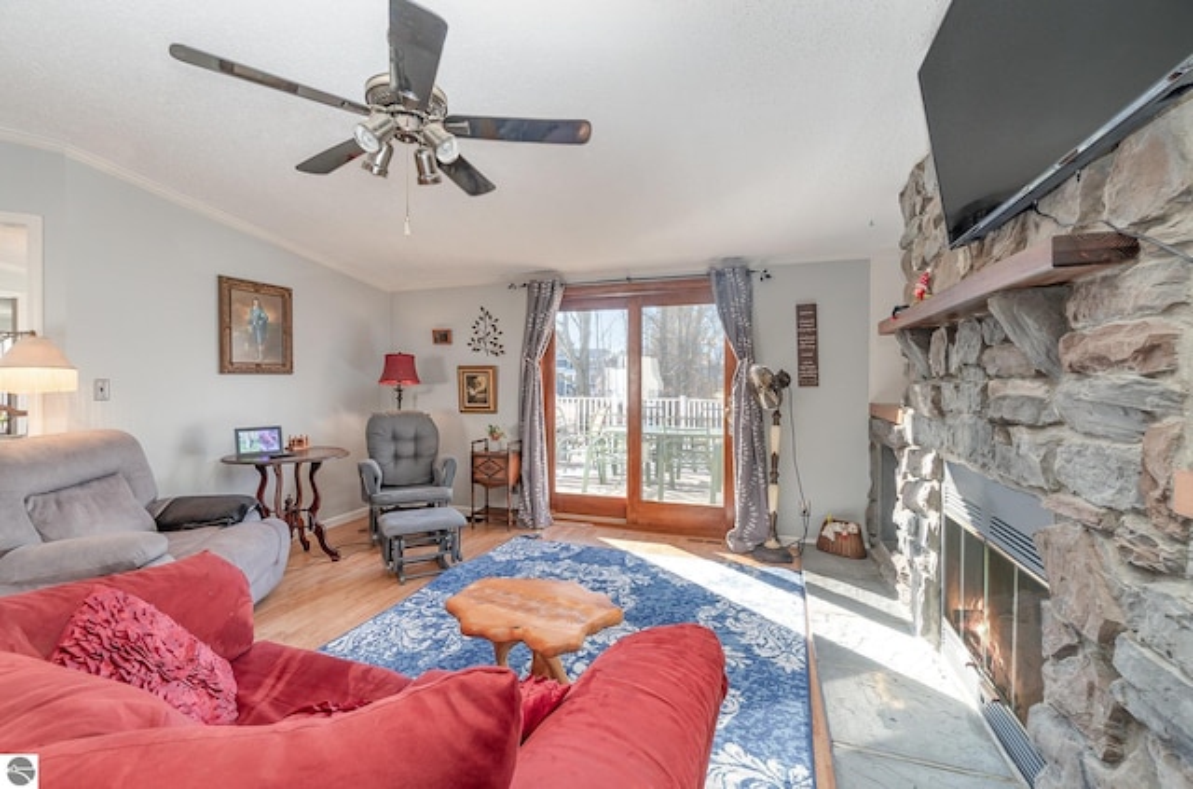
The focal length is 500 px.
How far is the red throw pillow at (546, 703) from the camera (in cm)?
90.2
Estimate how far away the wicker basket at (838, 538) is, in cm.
355.5
